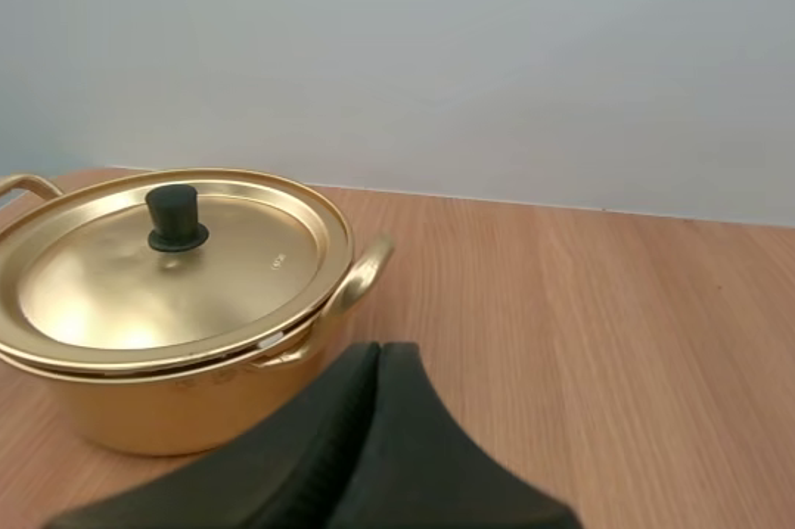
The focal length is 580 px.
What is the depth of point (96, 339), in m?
0.219
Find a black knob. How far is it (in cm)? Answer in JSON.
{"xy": [176, 220], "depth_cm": 26.1}
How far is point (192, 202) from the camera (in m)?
0.265
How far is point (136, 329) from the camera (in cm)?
22.2
